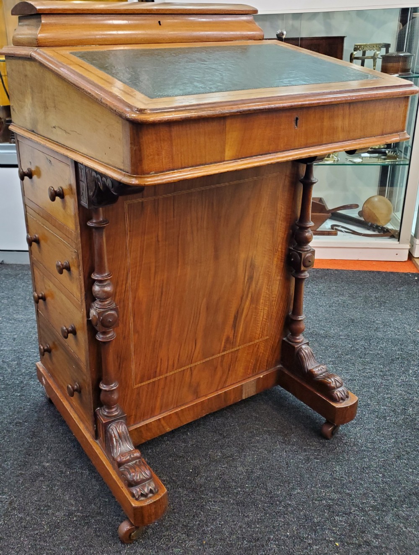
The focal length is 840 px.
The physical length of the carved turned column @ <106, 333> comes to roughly 0.60 metres.
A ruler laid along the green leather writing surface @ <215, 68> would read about 0.50 metres.
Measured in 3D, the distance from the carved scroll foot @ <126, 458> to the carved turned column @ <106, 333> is 0.24 metres.
